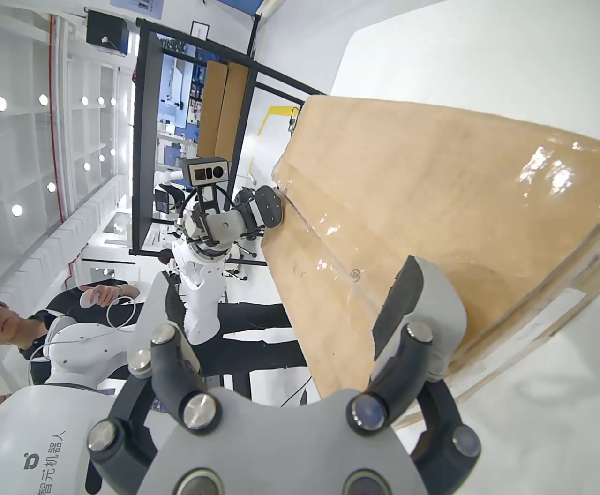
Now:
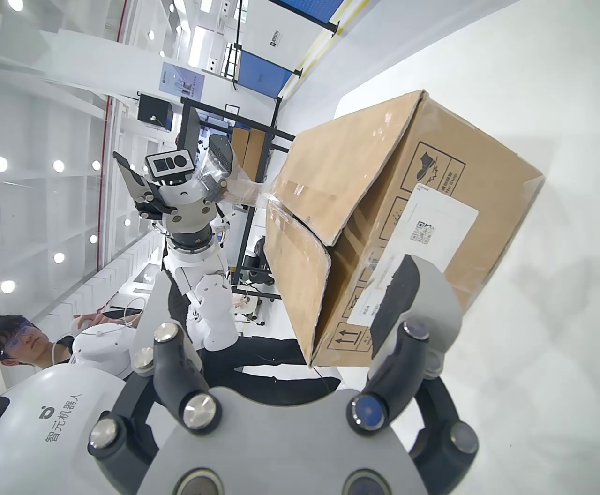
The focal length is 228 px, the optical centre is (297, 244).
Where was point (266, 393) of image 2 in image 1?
[255, 358]
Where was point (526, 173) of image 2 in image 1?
out of view
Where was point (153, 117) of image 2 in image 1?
[104, 38]
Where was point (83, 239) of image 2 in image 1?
[40, 188]
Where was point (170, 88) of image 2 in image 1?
[124, 2]
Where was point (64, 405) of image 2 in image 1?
[48, 448]
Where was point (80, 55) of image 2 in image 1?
out of view
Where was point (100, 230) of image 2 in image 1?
[57, 177]
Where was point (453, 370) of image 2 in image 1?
[483, 415]
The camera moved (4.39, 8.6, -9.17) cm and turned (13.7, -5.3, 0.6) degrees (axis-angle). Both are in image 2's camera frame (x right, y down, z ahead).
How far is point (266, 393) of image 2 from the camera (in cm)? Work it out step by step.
Same point in image 1: (255, 358)
Lens distortion: small
With the camera's turn undone = (255, 358) rotated by (-13.7, 5.3, -0.6) degrees = (273, 435)
Parallax in y = 435 - 393 = 42 px
Pixels from centre = 435 - 244 = 191 px
Depth = (focal length × move down - pixels from centre × move ahead) / parallax = (228 × 8.6 - 191 × (-9.17)) / 42 = (1960.8 - (-1751.47)) / 42 = 3712.27 / 42 = 88.4 cm
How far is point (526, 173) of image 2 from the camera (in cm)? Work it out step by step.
Same point in image 1: out of view, so can't triangulate
Depth ≈ 18.7 cm
